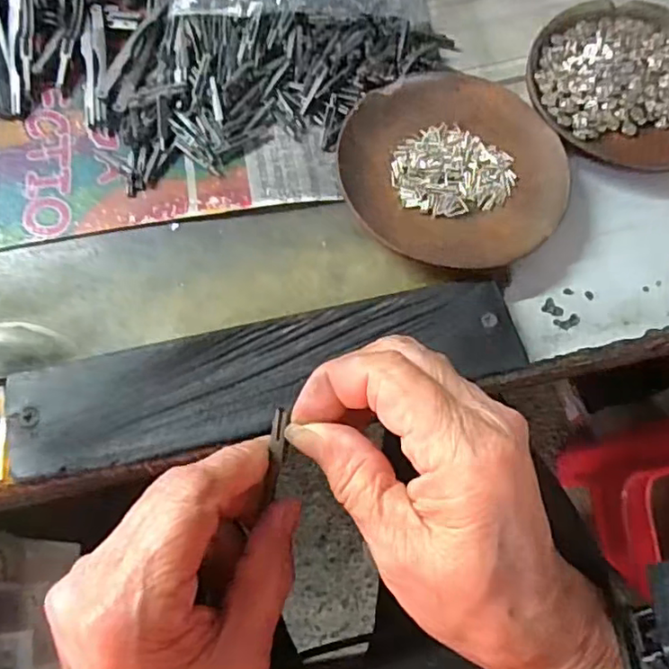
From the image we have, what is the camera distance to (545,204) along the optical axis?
0.298m

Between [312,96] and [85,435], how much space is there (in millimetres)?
207

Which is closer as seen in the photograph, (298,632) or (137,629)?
(137,629)

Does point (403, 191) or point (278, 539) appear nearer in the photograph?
point (278, 539)

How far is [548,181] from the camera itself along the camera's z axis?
11.97 inches

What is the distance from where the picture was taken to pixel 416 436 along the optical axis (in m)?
0.175

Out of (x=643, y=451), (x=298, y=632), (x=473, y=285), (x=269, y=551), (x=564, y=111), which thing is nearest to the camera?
(x=269, y=551)

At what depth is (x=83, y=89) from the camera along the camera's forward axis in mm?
338

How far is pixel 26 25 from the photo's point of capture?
0.343 m

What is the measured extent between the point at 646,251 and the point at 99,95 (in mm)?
300

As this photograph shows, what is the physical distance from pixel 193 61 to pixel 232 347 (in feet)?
0.554

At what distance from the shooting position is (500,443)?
16.9 centimetres

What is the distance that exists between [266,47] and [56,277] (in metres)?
0.168

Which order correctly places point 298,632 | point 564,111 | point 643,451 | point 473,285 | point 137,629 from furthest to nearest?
point 643,451, point 298,632, point 564,111, point 473,285, point 137,629

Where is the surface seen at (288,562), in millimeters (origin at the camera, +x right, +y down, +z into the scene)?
(-16, 80, 210)

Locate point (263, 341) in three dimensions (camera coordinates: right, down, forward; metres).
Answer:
(-0.032, 0.003, 0.275)

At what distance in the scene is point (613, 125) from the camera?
321mm

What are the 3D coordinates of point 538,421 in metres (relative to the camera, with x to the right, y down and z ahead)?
(0.327, 0.140, 0.950)

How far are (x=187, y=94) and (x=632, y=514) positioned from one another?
0.664 meters

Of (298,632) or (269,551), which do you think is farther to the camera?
(298,632)

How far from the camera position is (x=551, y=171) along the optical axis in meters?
0.305

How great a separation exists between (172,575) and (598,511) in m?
0.747

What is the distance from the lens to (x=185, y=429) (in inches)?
10.24
